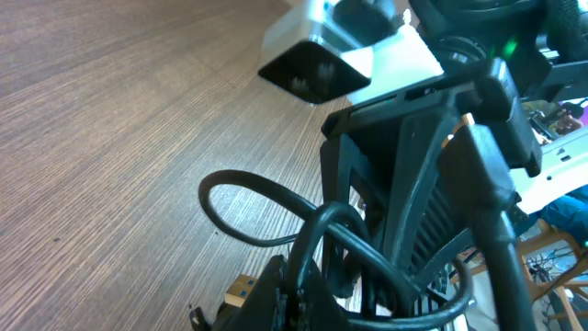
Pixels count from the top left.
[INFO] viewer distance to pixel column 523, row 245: 1.652 meters.
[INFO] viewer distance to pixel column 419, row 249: 0.133 meters.
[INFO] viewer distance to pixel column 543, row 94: 0.184 meters.
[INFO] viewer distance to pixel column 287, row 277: 0.076 meters.
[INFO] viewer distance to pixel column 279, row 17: 0.729 meters.
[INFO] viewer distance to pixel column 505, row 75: 0.124 meters.
